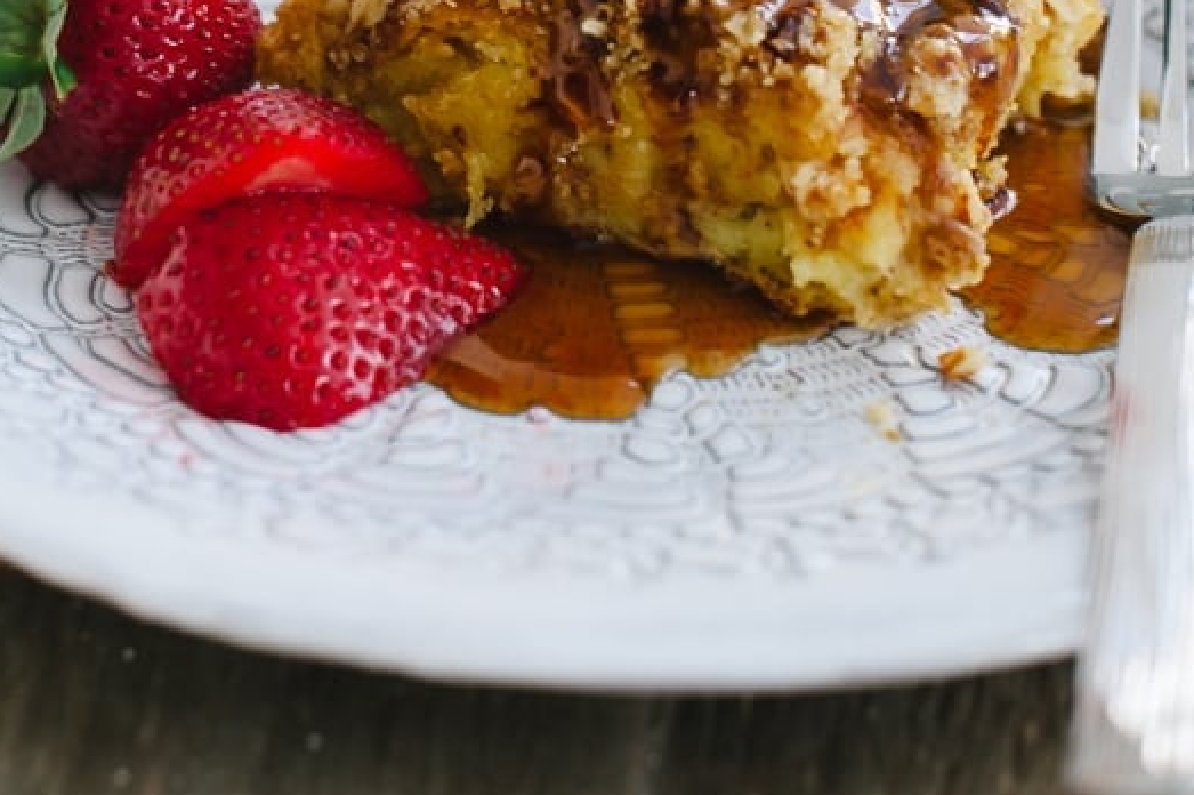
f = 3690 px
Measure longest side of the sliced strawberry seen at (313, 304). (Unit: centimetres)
close to 3.9 centimeters
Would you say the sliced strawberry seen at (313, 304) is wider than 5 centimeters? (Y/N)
N
